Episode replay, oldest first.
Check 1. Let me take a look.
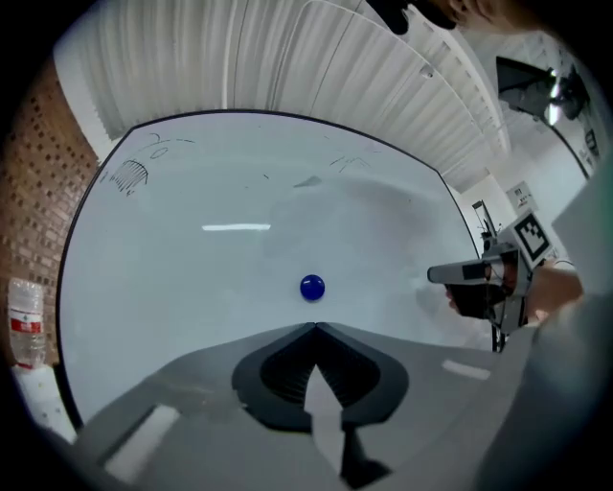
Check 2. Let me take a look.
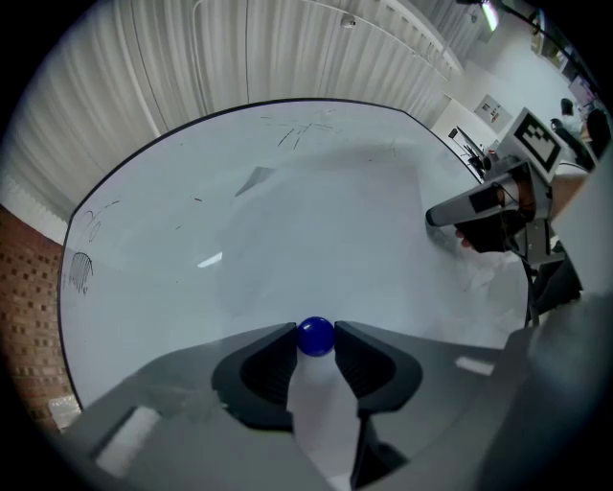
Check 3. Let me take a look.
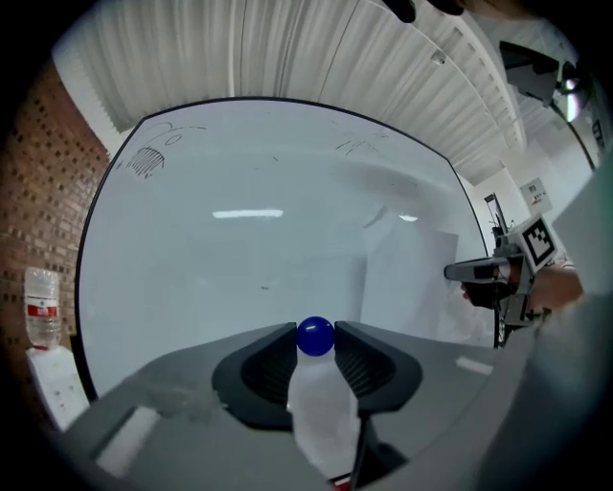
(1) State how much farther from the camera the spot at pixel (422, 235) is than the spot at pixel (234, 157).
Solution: The depth of the spot at pixel (422, 235) exceeds that of the spot at pixel (234, 157) by 5.8 centimeters.
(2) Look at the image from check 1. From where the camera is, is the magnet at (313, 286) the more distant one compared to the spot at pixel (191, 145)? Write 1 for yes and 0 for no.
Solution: 0
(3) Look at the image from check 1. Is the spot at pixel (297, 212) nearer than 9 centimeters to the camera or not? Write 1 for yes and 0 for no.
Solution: 0
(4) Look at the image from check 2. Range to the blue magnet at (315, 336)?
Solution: From the look of it, the blue magnet at (315, 336) is 10.2 centimeters from the camera.
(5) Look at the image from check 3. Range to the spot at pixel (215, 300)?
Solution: The depth of the spot at pixel (215, 300) is 14.9 centimeters.
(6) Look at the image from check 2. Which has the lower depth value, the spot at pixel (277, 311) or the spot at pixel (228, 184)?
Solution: When the spot at pixel (277, 311) and the spot at pixel (228, 184) are compared by distance to the camera, the closer is the spot at pixel (277, 311).
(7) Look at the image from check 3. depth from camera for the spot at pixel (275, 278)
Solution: Seen from the camera, the spot at pixel (275, 278) lies at a depth of 17.2 centimeters.
